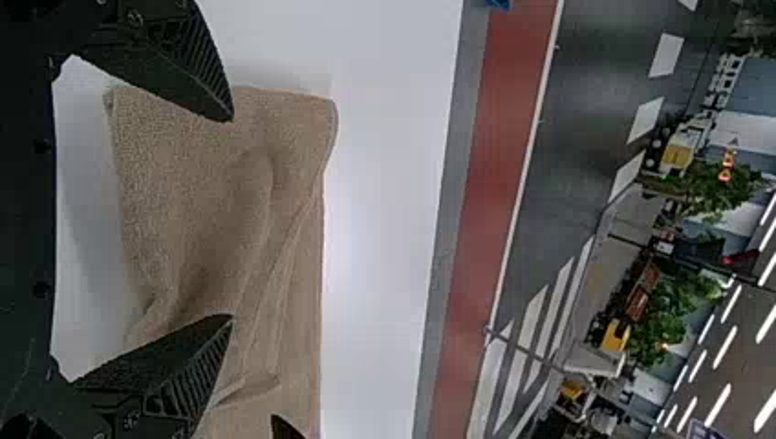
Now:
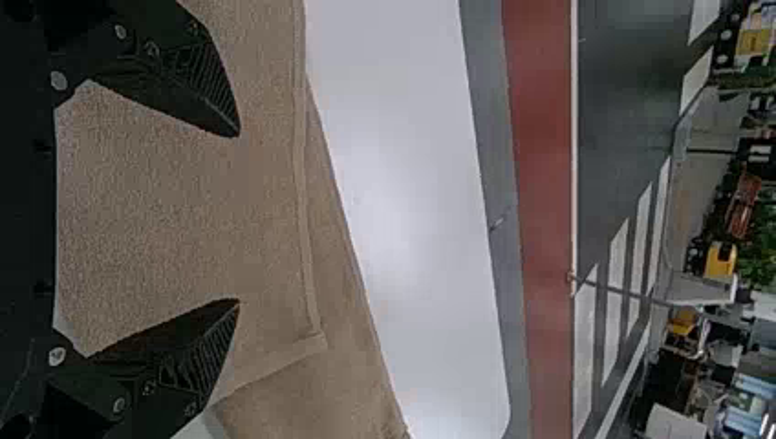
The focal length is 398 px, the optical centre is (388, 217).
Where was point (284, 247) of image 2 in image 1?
[270, 306]
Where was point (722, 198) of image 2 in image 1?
[628, 280]
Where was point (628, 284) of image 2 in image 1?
[535, 346]
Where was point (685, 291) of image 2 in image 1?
[581, 359]
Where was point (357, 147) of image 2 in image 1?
[345, 229]
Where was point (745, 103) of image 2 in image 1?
[661, 204]
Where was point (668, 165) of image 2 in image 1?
[591, 244]
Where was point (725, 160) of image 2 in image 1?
[637, 250]
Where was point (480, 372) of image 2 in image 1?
[394, 419]
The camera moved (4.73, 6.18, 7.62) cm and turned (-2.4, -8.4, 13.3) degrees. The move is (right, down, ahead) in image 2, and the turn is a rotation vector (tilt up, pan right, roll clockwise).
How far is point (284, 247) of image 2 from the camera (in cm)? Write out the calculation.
In image 1: (270, 306)
Lens distortion: small
Without the rotation = (270, 306) rotated by (2.4, 8.4, -13.3) degrees = (352, 304)
Disparity in x = 352 − 284 = 68 px
Pixels from centre = 352 − 388 = -36 px
Depth = (focal length × move right − pixels from centre × move ahead) ÷ disparity = (398 × 4.73 − (-36) × 7.62) ÷ 68 = (1882.54 − (-274.32)) ÷ 68 = 2156.86 ÷ 68 = 31.7 cm
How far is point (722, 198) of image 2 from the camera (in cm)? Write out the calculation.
In image 1: (628, 280)
Lens distortion: small
Without the rotation = (628, 280) rotated by (2.4, 8.4, -13.3) degrees = (722, 199)
Disparity in y = 199 − 198 = 1 px, too small to triangulate
Depth ≈ 845.0 cm
